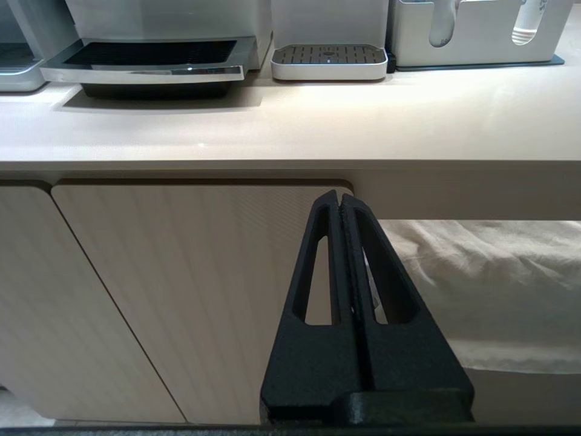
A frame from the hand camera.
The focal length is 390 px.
How far from the camera would you say the spot at pixel (126, 102) is? Report lengths in inches. Just the number. 24.4
please estimate depth for the cabinet door at (190, 290)
Report lengths in inches. Just the number. 26.1
The spot at pixel (173, 27) is further than the spot at pixel (318, 146) by how much? Report lengths in inches. Just the number. 5.4
Camera-to-spot at pixel (271, 173) range? Report lengths in inches. Just the number. 19.9
Quick sanity check: the spot at pixel (39, 232) more than 10in out from the camera? yes
distance from camera to the spot at pixel (552, 306)? Report lengths in inches. Just the number. 30.4
What's the distance from my viewpoint to the spot at pixel (520, 257)? Report lengths in inches. Just the number. 30.0
Can you estimate how far the cabinet door at (190, 290) is from the spot at pixel (271, 173)? Report lengths in inches. Just the number. 10.8
